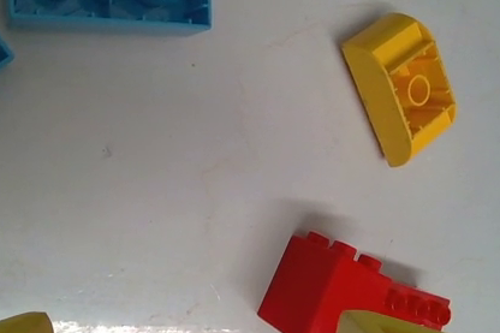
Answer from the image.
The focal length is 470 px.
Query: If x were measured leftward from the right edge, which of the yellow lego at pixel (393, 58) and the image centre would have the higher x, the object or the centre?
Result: the centre
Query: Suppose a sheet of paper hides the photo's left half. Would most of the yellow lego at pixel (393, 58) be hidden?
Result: no
